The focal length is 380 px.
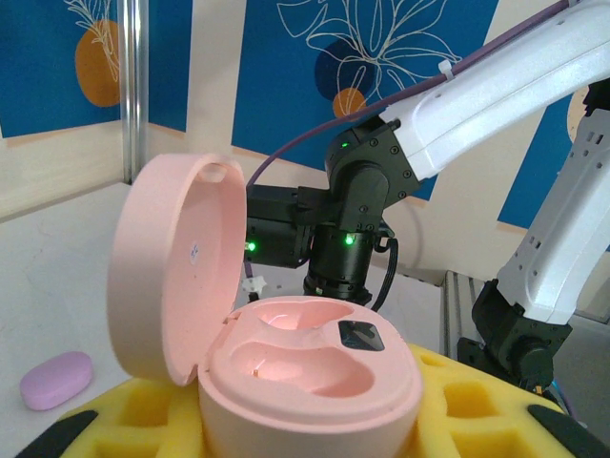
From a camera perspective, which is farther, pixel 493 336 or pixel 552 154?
pixel 552 154

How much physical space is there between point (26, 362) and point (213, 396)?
44.0 centimetres

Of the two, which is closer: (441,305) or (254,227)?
(254,227)

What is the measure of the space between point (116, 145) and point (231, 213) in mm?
851

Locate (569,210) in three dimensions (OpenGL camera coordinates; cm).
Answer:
(23.5, 1.6, -33.1)

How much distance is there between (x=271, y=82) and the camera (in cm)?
71.9

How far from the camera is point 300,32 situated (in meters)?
0.669

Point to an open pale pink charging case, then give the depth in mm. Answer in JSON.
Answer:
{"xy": [310, 382], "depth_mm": 71}

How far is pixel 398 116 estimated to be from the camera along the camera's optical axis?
28.7 cm

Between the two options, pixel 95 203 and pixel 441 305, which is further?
pixel 95 203

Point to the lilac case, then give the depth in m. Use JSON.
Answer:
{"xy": [58, 379], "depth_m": 0.348}

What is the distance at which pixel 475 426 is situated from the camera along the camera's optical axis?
63 mm

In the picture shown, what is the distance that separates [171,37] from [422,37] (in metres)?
0.488

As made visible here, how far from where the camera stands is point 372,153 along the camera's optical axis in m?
0.284

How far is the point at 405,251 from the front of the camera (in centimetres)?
75.6

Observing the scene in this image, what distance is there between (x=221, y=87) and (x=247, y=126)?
92 mm

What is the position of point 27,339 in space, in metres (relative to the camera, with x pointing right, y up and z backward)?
(-0.310, -0.123, -0.413)

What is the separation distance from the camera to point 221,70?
2.430 ft

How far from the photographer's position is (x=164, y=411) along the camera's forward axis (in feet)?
0.242
